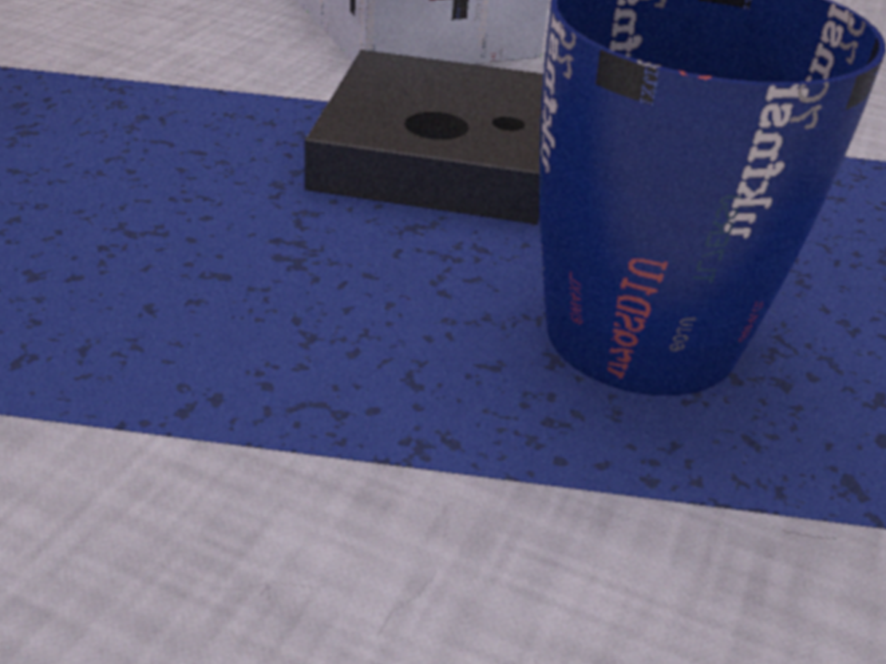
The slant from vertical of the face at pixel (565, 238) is 8 degrees.
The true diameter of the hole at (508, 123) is 1.3 cm.
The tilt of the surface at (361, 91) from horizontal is 0 degrees.
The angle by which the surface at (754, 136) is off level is 88 degrees.
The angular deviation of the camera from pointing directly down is 54 degrees.
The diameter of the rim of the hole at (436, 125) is 2.4 cm.
